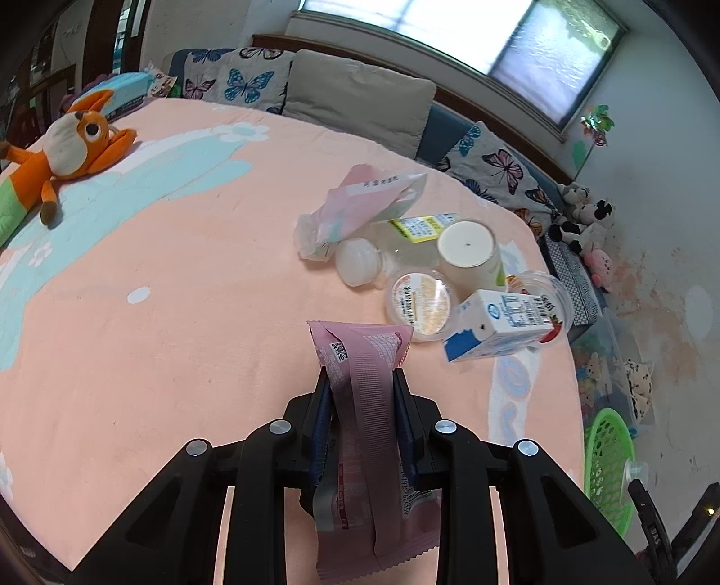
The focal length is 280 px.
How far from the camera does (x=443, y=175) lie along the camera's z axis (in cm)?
49.0

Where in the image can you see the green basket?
(608, 467)

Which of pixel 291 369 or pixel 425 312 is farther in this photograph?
pixel 425 312

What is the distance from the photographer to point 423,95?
0.83 metres

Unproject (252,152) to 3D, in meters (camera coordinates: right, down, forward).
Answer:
(-0.153, -0.220, 0.331)

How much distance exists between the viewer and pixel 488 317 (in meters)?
0.20

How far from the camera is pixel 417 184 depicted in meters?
0.22

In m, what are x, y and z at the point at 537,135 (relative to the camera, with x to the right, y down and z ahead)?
(1.261, -1.208, 1.375)

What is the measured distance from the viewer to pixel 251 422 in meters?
0.16

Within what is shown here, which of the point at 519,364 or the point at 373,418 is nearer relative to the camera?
the point at 373,418

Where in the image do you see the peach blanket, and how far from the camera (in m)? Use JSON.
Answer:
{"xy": [180, 279], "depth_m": 0.197}

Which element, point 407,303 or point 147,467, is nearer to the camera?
point 147,467

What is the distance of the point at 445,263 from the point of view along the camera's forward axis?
220 mm

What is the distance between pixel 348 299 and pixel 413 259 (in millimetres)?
67

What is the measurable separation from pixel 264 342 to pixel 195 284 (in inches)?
3.11

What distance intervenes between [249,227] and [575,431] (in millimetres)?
457

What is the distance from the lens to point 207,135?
328 mm

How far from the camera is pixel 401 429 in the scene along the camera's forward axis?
0.293ft
